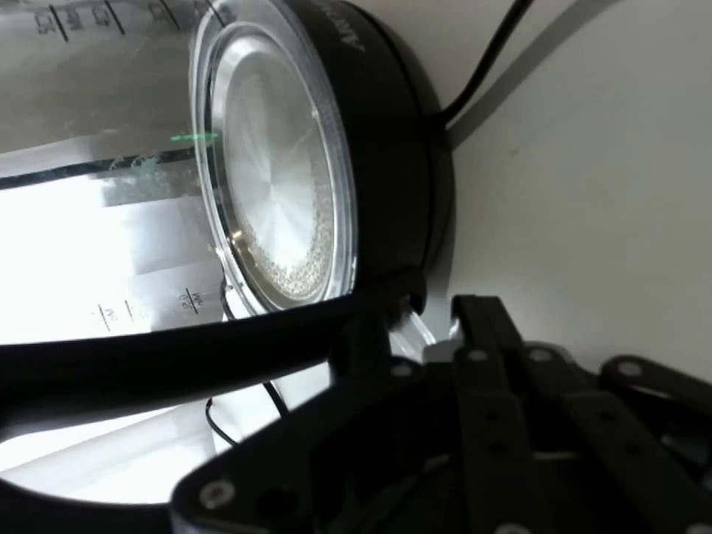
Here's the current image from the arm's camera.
**Question:** how much behind point [701, 307] is point [559, 170]
**Answer:** 2.9 centimeters.

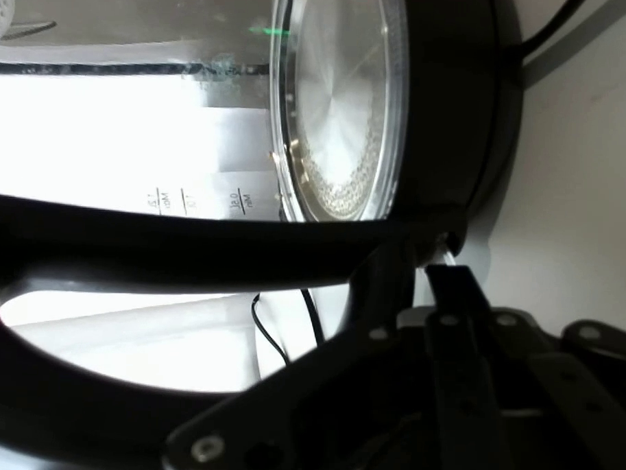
**Question:** how much behind point [272, 239] is point [350, 88]
**Answer:** 4.8 centimeters.

